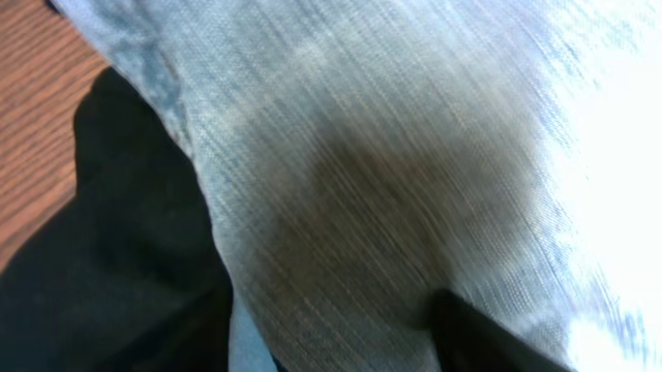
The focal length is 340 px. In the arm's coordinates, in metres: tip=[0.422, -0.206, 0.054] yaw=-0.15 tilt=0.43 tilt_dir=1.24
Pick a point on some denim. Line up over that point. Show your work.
Denim: at (393, 177)
Spot straight below the gripper: (327, 307)
Offset right in the image ≈ 0.015 m
Offset up in the image ≈ 0.038 m
Image right, in the arm's axes = (cos(yaw), sin(yaw)) = (cos(-0.15), sin(-0.15)) = (0.989, -0.149)
Image up, in the arm's axes = (-sin(yaw), cos(yaw)) = (0.149, 0.989)
Move = offset right · image right + offset up · image up = 0.015 · (0.989, -0.149) + 0.038 · (0.149, 0.989) = (0.020, 0.035) m
New position = tip + move = (0.422, -0.206) + (0.020, 0.035) = (0.442, -0.171) m
Distance to move = √(0.020² + 0.035²) = 0.040 m
Lined up before the move (within 0.02 m)? 0.040 ≥ 0.02, so no
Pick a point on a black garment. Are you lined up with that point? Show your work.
Black garment: at (114, 257)
Spot straight below the gripper: (327, 307)
Offset right in the image ≈ -0.082 m
Offset up in the image ≈ 0.005 m
Image right, in the arm's axes = (cos(yaw), sin(yaw)) = (cos(-0.15), sin(-0.15)) = (0.989, -0.149)
Image up, in the arm's axes = (-sin(yaw), cos(yaw)) = (0.149, 0.989)
Move = offset right · image right + offset up · image up = -0.082 · (0.989, -0.149) + 0.005 · (0.149, 0.989) = (-0.080, 0.017) m
New position = tip + move = (0.422, -0.206) + (-0.080, 0.017) = (0.342, -0.189) m
Distance to move = √((-0.080)² + 0.017²) = 0.082 m
Lined up (within 0.02 m)? 0.082 ≥ 0.02, so no
